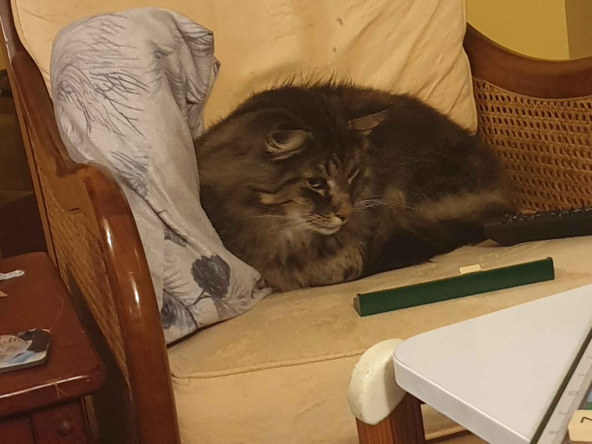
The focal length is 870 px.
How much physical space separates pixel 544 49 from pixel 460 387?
1551 millimetres

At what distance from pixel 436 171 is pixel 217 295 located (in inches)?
16.5

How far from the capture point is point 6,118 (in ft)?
7.15

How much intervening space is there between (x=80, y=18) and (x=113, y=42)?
0.22m

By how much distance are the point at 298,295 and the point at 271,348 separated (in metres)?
0.20

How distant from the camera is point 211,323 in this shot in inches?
42.4

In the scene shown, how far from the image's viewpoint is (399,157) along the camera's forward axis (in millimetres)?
1299

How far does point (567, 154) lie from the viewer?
1375 mm

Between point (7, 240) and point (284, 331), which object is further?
point (7, 240)

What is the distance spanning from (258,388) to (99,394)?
15.6 inches

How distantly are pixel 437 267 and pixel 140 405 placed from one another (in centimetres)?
49

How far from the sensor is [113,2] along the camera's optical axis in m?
1.33

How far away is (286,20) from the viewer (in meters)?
1.43

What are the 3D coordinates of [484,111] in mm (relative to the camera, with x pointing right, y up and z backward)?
(334, 197, -1532)

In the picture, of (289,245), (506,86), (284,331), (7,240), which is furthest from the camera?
(7,240)

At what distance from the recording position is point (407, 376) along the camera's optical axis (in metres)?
0.49

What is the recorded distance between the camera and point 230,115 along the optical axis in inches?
51.3

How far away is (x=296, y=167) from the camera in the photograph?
1.22m

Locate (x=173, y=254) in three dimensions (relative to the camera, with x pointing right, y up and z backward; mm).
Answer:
(-151, -41, -1076)

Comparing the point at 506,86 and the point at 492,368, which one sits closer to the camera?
the point at 492,368

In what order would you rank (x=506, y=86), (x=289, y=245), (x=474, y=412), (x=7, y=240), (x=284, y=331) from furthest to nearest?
(x=7, y=240), (x=506, y=86), (x=289, y=245), (x=284, y=331), (x=474, y=412)

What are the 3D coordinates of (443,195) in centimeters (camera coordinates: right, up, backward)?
(22, 4, -129)
